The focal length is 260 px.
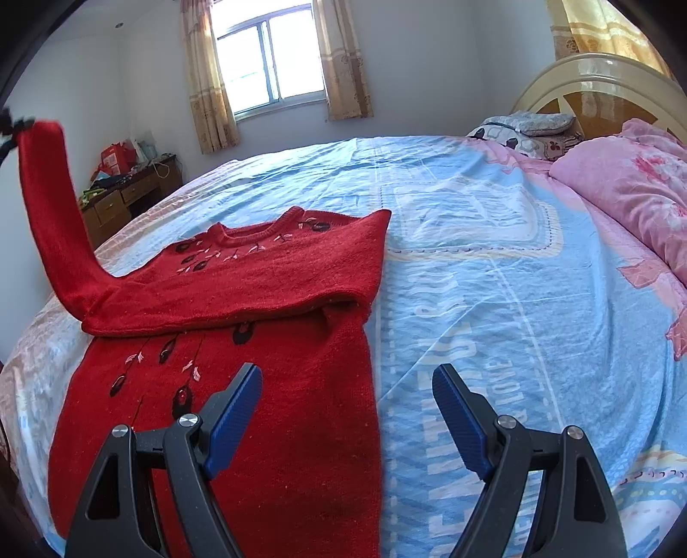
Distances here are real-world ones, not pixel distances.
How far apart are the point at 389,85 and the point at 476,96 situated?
28.58 inches

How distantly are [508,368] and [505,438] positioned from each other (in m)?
0.110

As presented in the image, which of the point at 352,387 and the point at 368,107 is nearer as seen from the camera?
the point at 352,387

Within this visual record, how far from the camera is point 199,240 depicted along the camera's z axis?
1.275 ft

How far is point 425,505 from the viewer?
4.05 inches

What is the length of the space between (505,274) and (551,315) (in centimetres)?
6.8

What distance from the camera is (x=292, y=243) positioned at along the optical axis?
0.305 m

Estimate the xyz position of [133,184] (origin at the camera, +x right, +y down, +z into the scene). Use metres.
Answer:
(-1.714, -0.903, 1.481)

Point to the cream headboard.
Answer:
(601,77)

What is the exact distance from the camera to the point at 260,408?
152mm

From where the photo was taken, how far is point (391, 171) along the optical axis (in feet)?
1.819

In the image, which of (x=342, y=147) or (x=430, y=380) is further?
(x=342, y=147)

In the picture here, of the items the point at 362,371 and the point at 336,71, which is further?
the point at 336,71

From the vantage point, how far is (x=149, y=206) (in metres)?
1.830

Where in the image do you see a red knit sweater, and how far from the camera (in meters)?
[241,300], 0.231 meters

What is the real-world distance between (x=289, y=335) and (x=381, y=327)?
0.232 ft

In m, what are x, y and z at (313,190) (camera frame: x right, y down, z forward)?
(-0.064, -0.212, 0.499)

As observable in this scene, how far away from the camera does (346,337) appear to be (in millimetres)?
178

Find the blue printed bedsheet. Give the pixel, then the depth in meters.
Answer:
(493, 274), 0.230 meters

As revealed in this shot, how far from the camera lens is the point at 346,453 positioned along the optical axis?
4.98 inches
